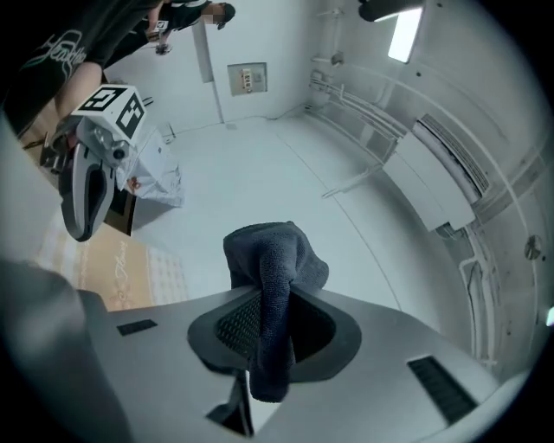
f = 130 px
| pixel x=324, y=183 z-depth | 1.3 meters |
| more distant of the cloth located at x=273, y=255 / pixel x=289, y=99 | Pixel x=289, y=99 |
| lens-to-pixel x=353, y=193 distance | 1.3 meters |
